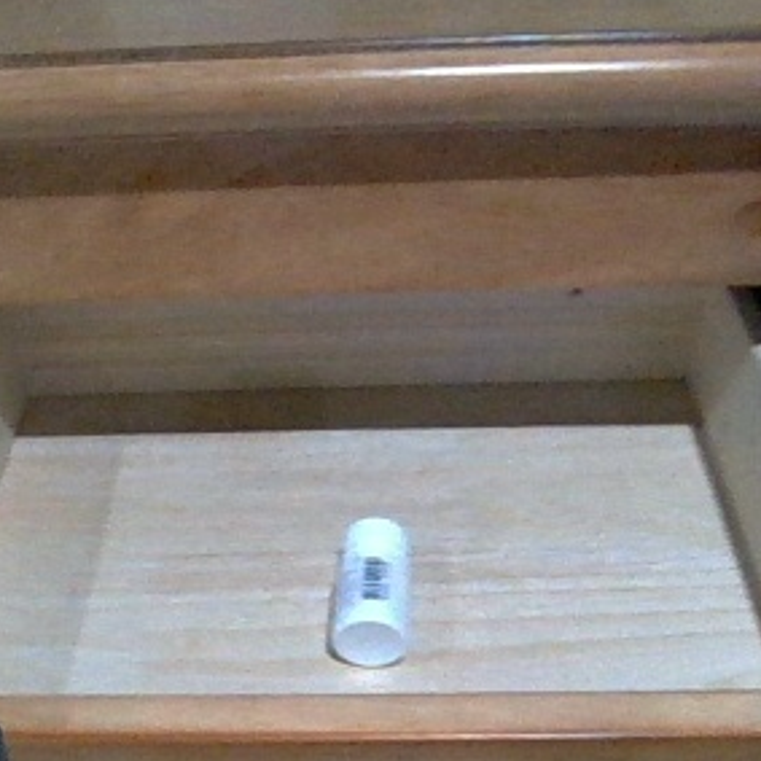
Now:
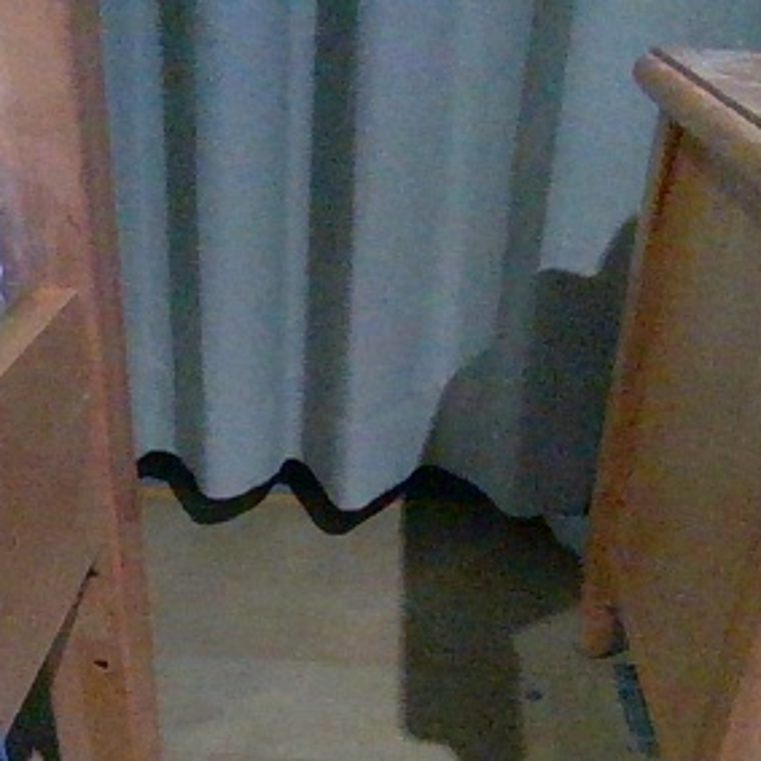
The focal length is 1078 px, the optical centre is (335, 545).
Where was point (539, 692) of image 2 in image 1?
hidden
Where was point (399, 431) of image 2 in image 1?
hidden
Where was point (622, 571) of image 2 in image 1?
hidden
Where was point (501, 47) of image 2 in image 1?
out of view
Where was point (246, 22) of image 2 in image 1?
out of view
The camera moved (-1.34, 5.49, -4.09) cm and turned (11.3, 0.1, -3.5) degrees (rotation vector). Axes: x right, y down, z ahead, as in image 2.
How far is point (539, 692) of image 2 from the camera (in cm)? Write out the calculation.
In image 1: hidden, so can't triangulate
Depth by eye ≈ 89.5 cm
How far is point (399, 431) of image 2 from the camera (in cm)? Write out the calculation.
In image 1: hidden, so can't triangulate
Depth by eye ≈ 107.4 cm
